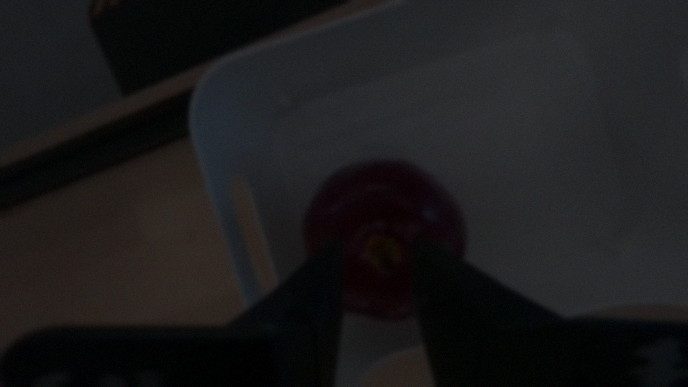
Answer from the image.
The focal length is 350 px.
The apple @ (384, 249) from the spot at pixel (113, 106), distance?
Somewhere around 196 millimeters.
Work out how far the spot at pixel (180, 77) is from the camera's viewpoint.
211 millimeters, roughly.
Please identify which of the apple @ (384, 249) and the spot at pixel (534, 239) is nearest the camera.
Should be the apple @ (384, 249).
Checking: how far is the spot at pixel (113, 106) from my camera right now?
That's 217 millimeters.
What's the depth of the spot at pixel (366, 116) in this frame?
Looks like 206 millimeters.
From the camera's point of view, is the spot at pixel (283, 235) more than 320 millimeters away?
nope
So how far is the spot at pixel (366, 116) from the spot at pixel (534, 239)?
That's roughly 120 millimeters.
